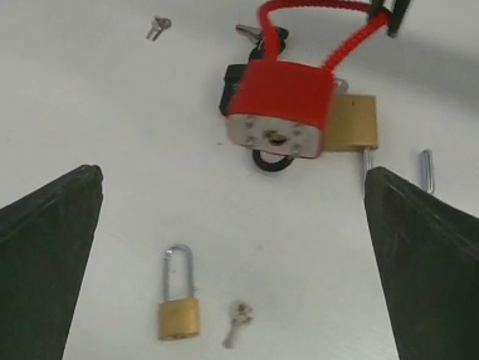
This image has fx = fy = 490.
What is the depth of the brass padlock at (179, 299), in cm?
38.7
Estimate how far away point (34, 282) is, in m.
0.102
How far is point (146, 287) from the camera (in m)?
0.394
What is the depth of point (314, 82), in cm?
17.1
